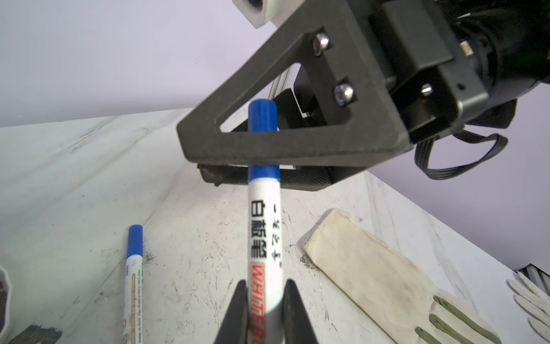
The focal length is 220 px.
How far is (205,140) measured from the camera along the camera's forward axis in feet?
0.269

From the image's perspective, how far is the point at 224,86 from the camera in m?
0.085

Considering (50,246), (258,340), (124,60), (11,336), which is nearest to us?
(258,340)

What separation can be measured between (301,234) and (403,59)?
0.269 metres

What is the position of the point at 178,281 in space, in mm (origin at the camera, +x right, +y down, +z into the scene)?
(-96, 101, 213)

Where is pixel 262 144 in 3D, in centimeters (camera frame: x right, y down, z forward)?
(-0.5, -1.0, 8.0)

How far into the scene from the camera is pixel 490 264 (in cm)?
43.0

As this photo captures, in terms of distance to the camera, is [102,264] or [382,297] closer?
[102,264]

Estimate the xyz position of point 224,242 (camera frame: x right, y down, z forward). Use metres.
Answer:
(-0.062, 0.080, 0.263)

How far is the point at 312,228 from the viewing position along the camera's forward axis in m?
0.335

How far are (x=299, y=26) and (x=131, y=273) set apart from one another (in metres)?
0.223

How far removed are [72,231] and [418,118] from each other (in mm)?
296

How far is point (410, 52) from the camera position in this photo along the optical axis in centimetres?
7.5

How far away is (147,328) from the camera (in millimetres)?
179

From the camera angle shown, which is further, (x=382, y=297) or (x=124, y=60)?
(x=124, y=60)

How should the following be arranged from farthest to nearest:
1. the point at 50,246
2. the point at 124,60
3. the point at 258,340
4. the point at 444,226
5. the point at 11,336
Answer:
the point at 444,226 → the point at 124,60 → the point at 50,246 → the point at 11,336 → the point at 258,340

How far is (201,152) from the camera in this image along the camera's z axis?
0.267 ft

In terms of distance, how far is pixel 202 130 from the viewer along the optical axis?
0.271ft

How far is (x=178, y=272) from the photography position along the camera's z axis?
0.219 meters

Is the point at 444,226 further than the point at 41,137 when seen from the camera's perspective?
Yes

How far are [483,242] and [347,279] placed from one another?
443 mm

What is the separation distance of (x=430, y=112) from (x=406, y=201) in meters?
0.489

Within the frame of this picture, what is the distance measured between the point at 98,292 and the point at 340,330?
0.237 m
